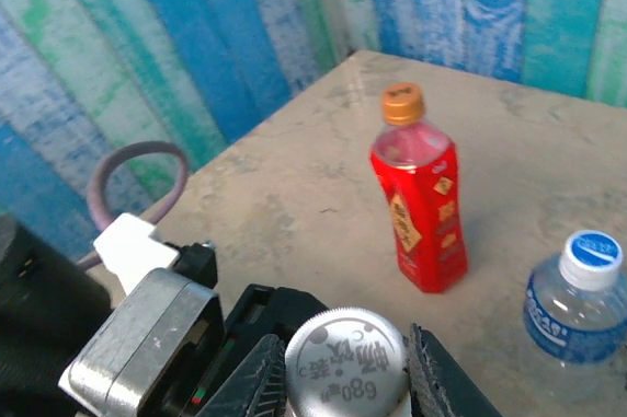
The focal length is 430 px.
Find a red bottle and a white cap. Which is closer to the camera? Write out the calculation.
Red bottle: pixel (412, 157), depth ≈ 31.5 cm
White cap: pixel (593, 256), depth ≈ 24.4 cm
Depths: 24.4 < 31.5
Closer to the camera: white cap
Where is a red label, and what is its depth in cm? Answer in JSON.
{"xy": [422, 195], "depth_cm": 32.9}
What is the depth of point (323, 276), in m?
0.485
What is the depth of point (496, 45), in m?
0.638
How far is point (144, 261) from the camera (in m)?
0.150
